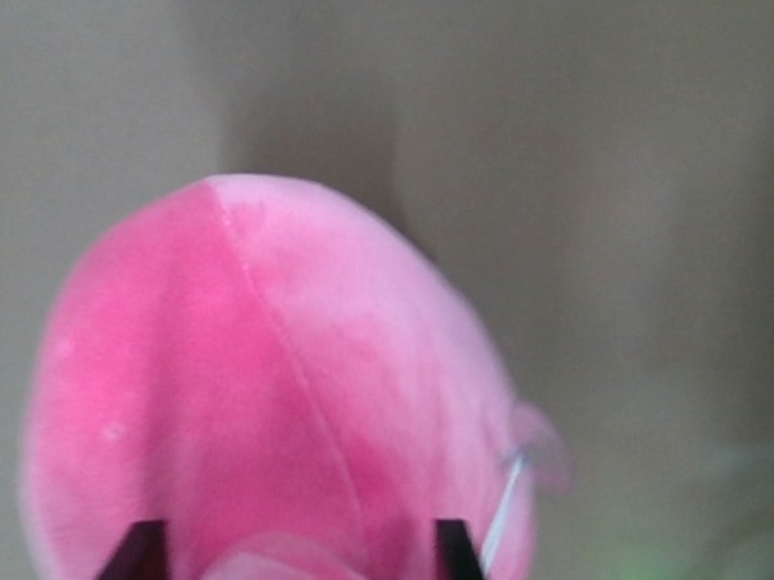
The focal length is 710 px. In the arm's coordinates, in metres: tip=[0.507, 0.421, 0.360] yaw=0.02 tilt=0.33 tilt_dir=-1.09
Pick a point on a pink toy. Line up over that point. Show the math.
Pink toy: at (264, 380)
Where the gripper would land: (296, 532)
Gap right in the image ≈ -0.005 m
Gap up in the image ≈ 0.022 m
Image right, in the arm's axes = (cos(yaw), sin(yaw)) = (cos(0.02), sin(0.02)) = (1.000, 0.020)
Image up, in the arm's axes = (-sin(yaw), cos(yaw)) = (-0.020, 1.000)
Move = gap right · image right + gap up · image up = -0.005 · (1.000, 0.020) + 0.022 · (-0.020, 1.000) = (-0.005, 0.022) m
Goal = tip + move = (0.507, 0.421) + (-0.005, 0.022) = (0.502, 0.443) m
Distance to move = √((-0.005)² + 0.022²) = 0.023 m
Already lined up (within 0.02 m)? 0.023 ≥ 0.02, so no
